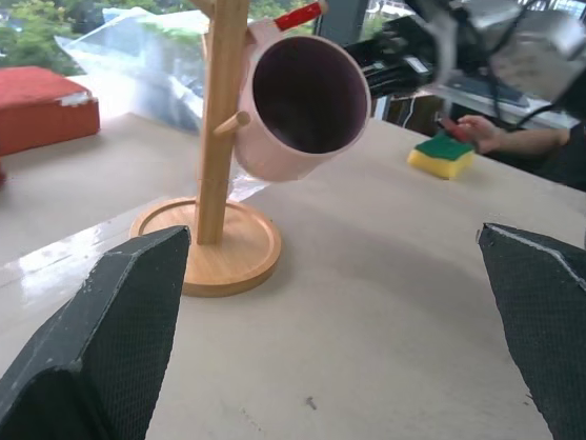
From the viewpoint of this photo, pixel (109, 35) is 50 cm away.
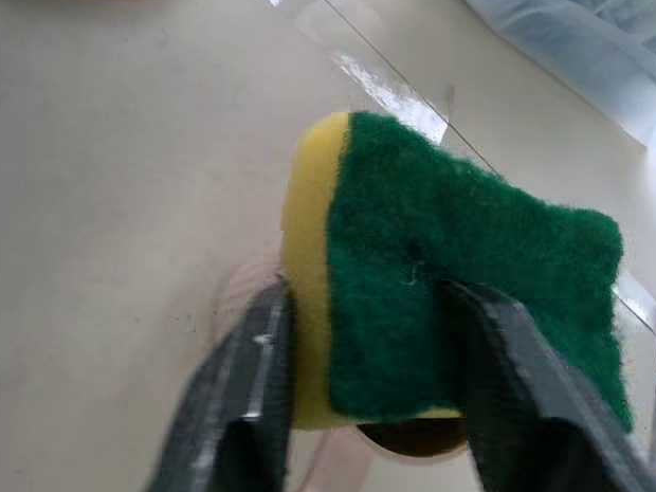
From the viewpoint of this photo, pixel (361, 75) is 28 cm away.
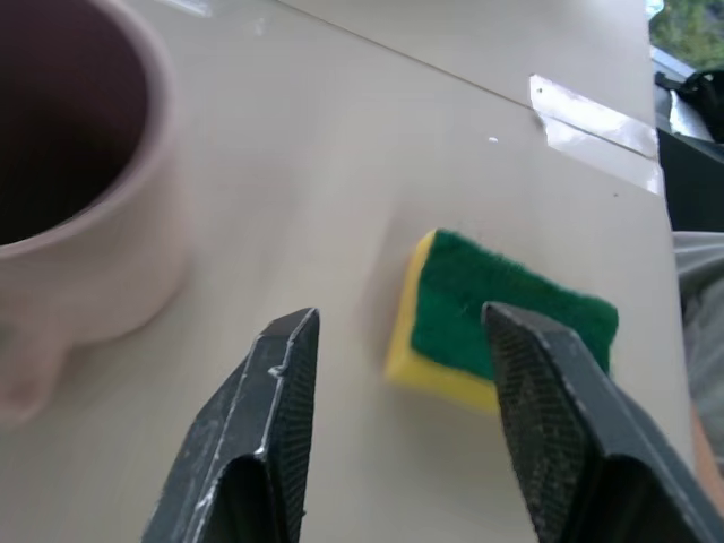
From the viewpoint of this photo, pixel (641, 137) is 31 cm away.
